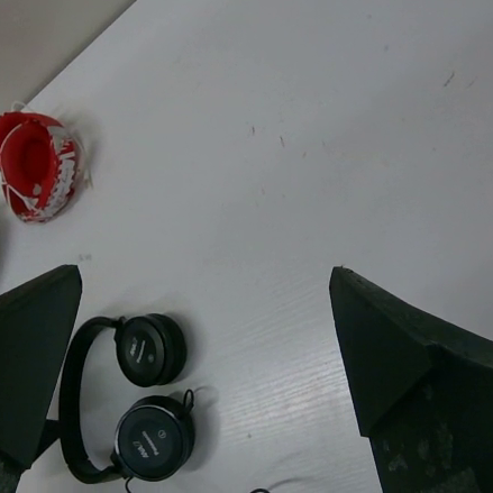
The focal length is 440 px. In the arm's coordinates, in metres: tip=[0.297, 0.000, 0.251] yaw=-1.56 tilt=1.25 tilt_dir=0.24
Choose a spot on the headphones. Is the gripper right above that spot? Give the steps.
Headphones: pixel (156, 431)
Where the gripper would land: (390, 324)
Offset right in the picture ≈ -0.196 m
Offset up in the picture ≈ -0.085 m
Picture right, in the arm's axes = (cos(yaw), sin(yaw)) = (cos(-1.56), sin(-1.56)) = (0.011, -1.000)
Picture up, in the arm's axes = (-sin(yaw), cos(yaw)) = (1.000, 0.011)
Move = offset right × picture right + offset up × picture up = -0.196 × (0.011, -1.000) + (-0.085) × (1.000, 0.011) = (-0.087, 0.195) m
New position = tip + move = (0.297, 0.000) + (-0.087, 0.195) = (0.210, 0.195) m
Distance to move = √((-0.087)² + 0.195²) = 0.214 m
Lined up (within 0.02 m)? 0.214 ≥ 0.02, so no
